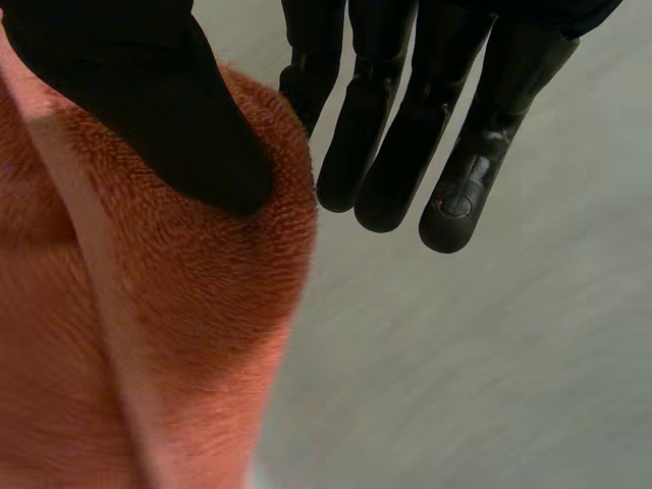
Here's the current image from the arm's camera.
Tell me how far into the scene the spot at pixel x=586, y=127 sits, measured from the camera.
a. 218 mm b. 812 mm c. 338 mm d. 523 mm
Answer: d.
How far away from the viewer does the spot at pixel x=390, y=423 sit?
a. 556 mm b. 1101 mm
Answer: a.
i need the depth for the spot at pixel x=507, y=188
a. 538 mm b. 993 mm
Answer: a.
Estimate the distance between the camera and the spot at pixel x=579, y=119.
a. 525 mm b. 738 mm
Answer: a.
What is the distance between the camera and the spot at pixel x=280, y=34?
a. 577 mm b. 975 mm
Answer: a.
Depth of the spot at pixel x=406, y=454 from the viewer?
a. 282 mm b. 553 mm c. 2128 mm d. 1085 mm
Answer: b.
